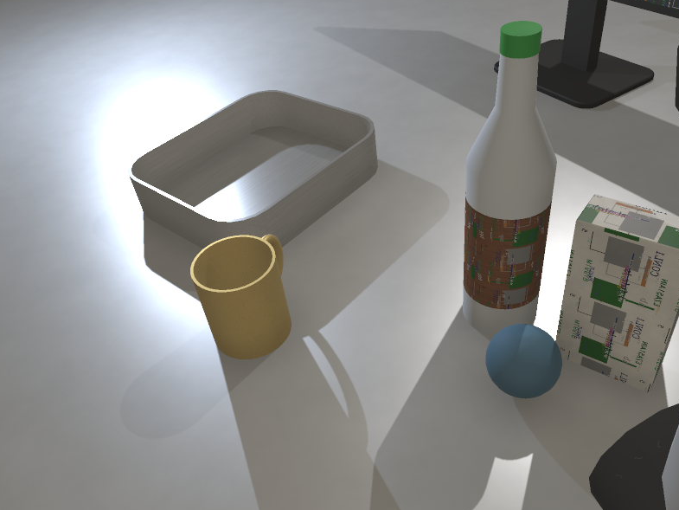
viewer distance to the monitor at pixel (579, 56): 102 cm
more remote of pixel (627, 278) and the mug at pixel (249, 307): the mug at pixel (249, 307)
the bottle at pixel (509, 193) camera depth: 51 cm
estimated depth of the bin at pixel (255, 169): 92 cm
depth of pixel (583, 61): 102 cm
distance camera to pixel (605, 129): 90 cm
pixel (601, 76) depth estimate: 100 cm
